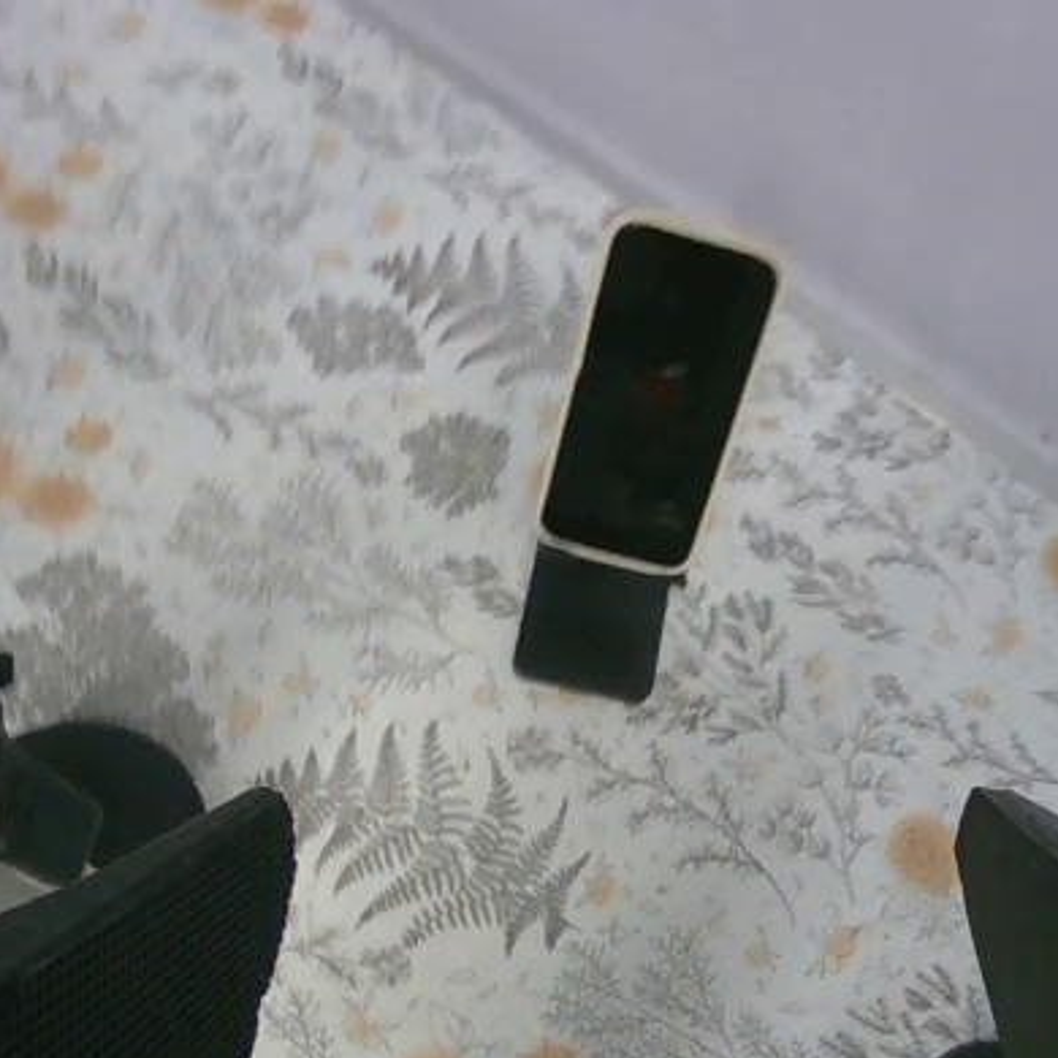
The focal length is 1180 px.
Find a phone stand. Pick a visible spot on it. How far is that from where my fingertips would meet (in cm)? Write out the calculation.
Where the fingertips would meet: at (628, 809), depth ≈ 14.9 cm
Phone stand: at (587, 649), depth ≈ 58.1 cm
Ahead = object depth − fingertip depth = 58.1 − 14.9 = 43.2 cm
Right of the fingertips ≈ -2.3 cm
Down from the fingertips ≈ -2.6 cm
Distance = √(ahead² + right² + down²) = √(43.2² + (-2.3)² + (-2.6)²) = 43.3 cm
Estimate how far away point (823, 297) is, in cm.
70.5
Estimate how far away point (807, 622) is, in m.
0.619
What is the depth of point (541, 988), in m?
0.521
